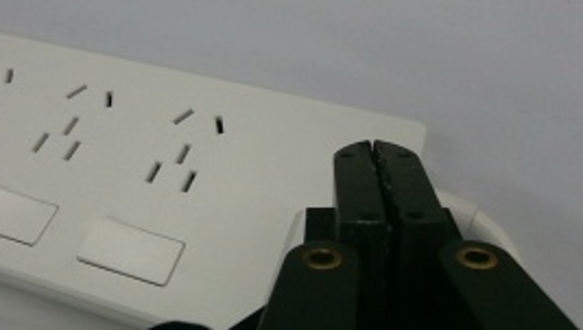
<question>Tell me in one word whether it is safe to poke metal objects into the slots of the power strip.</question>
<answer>No</answer>
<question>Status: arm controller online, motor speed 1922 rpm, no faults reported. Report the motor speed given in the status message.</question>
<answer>The motor speed is 1922 rpm.</answer>
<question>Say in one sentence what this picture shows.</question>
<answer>The picture shows a black gripper in front of a white power strip on a light-coloured surface.</answer>
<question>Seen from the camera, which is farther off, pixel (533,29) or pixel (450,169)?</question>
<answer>Looks like pixel (533,29).</answer>
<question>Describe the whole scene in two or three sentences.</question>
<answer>A white power strip with slotted outlets and rectangular switches lies on a pale, plain surface. A black gripper with its two fingers close together reaches in from the bottom right, in front of one end of the strip.</answer>
